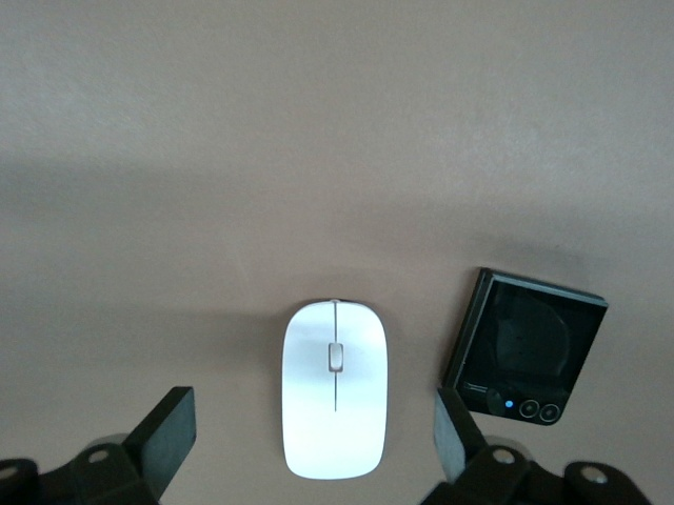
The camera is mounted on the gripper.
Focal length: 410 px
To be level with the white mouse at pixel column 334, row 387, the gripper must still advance 5.1 cm.
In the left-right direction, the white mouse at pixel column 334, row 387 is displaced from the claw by 0.7 cm right.
